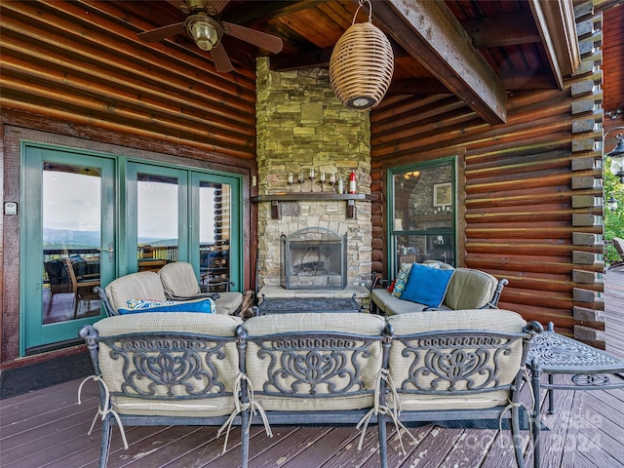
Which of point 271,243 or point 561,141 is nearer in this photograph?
point 561,141

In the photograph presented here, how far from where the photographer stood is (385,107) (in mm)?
4500

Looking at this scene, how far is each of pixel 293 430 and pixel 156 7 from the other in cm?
464

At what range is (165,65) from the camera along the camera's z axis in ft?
11.8

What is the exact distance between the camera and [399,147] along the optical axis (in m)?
4.43

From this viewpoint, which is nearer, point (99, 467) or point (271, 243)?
point (99, 467)

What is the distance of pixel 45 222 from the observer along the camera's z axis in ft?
9.91

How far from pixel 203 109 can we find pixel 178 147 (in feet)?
2.18

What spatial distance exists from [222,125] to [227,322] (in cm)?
377

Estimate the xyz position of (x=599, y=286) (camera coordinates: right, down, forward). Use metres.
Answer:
(2.86, 0.52, 2.80)

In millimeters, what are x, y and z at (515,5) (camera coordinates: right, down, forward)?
(1831, -2060, 2539)

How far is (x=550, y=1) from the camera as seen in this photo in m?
2.05

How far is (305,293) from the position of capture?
402cm

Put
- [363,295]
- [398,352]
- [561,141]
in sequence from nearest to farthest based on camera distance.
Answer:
[398,352] → [561,141] → [363,295]

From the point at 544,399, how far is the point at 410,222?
271 cm

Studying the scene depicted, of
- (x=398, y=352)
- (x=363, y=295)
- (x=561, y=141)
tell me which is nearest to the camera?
(x=398, y=352)

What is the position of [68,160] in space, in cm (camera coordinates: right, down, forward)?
(-271, -82, 314)

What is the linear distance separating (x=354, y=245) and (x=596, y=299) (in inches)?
109

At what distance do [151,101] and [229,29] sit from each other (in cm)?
160

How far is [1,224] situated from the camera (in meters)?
2.67

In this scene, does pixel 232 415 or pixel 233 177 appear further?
pixel 233 177

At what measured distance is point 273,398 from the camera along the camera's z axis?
1.35 meters

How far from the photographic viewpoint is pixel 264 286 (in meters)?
4.45
